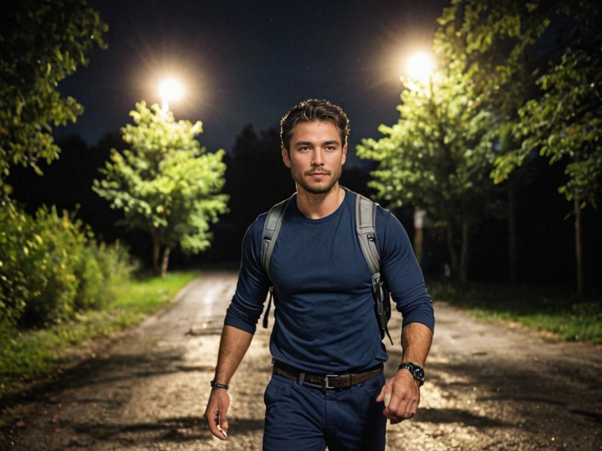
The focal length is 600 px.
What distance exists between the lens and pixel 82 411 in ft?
21.5

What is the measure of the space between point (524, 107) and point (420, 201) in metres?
12.9

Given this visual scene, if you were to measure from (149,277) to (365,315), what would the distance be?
29.0 m

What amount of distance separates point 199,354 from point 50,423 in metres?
4.10

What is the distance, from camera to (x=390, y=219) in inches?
113

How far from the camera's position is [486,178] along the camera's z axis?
22.1 meters

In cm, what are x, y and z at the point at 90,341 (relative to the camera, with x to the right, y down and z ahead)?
(-397, 219, 1130)

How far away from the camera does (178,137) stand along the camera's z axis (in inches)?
1206

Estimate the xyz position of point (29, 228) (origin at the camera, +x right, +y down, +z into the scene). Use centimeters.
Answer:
(-384, 5, 848)

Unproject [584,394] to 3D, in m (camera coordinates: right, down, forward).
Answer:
(3.39, 2.02, 7.15)

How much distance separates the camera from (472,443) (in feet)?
17.6

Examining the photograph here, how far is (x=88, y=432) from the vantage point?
19.0 ft

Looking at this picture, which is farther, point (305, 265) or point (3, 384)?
point (3, 384)

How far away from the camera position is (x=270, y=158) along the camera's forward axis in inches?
2790

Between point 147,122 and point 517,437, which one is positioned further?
point 147,122

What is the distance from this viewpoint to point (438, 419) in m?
6.12

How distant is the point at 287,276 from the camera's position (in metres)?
2.84

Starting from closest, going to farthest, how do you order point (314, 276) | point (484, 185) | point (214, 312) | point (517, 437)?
point (314, 276)
point (517, 437)
point (214, 312)
point (484, 185)

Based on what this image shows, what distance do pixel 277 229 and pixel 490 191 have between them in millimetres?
20999

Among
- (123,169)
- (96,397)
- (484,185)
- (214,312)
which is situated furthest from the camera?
(123,169)

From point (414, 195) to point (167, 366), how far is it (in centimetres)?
1586

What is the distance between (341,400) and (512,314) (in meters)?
13.4

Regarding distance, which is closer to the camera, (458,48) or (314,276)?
(314,276)
